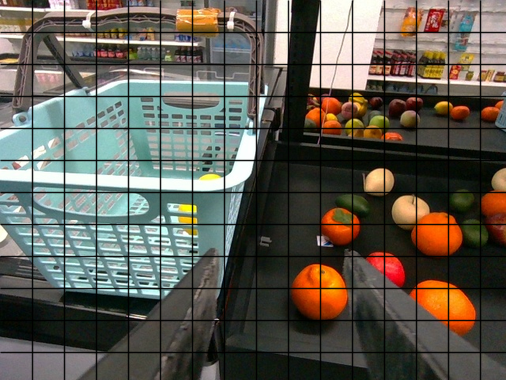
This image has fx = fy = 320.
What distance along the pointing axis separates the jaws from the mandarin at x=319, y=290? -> 275 millimetres.
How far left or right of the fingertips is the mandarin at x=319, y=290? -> Looks like 97 millimetres to the right.
